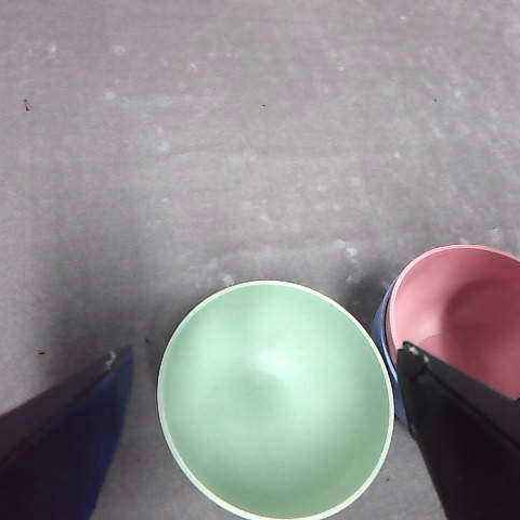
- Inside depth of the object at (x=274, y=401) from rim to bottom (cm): 7 cm
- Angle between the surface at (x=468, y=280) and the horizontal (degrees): 75°
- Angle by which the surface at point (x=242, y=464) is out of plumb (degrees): 47°
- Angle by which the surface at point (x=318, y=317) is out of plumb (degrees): 16°
